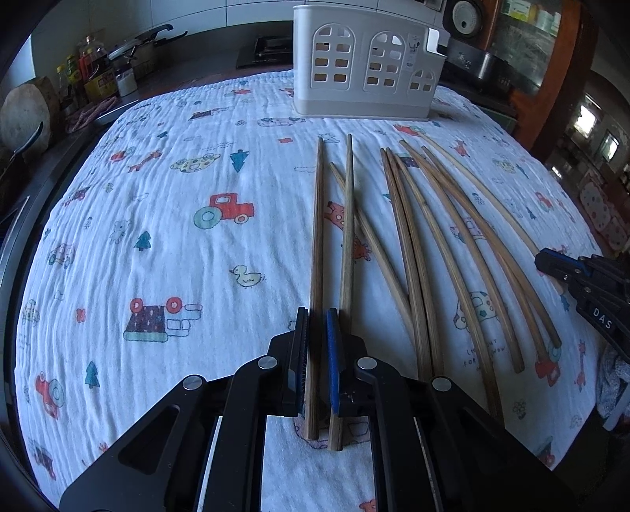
<question>Is it more than 20 inches from the camera to the caddy at <366, 67>?
1) Yes
2) No</question>
<answer>2</answer>
<question>What's the straight distance from point <242, 104> over to point <252, 333>?
1) 12.0 inches
2) 7.0 inches
3) 4.0 inches</question>
<answer>1</answer>
<question>Along the viewing direction, how far away is point <310, 437>?
1) 3.6 inches
2) 11.6 inches
3) 6.4 inches
4) 2.0 inches</question>
<answer>1</answer>
